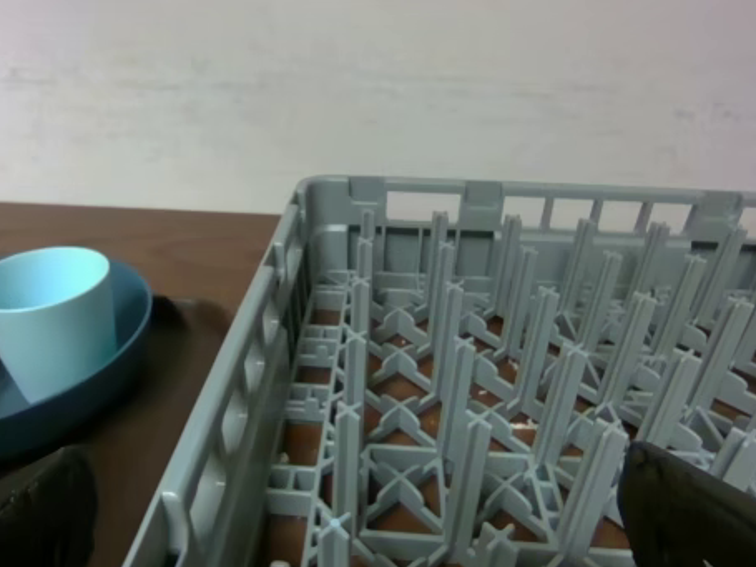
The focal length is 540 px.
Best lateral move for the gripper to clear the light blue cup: right.
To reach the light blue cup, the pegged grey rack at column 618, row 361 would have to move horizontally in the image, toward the left.
